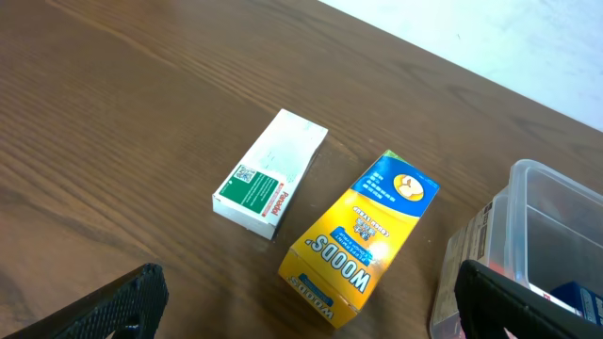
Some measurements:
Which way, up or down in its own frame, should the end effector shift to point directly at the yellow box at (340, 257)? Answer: down
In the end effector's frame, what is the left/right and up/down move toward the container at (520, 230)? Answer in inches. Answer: right: 4.9 inches; down: 1.4 inches
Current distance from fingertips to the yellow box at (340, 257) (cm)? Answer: ~10.8 centimeters
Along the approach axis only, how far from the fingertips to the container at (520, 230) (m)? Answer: ~0.070 meters
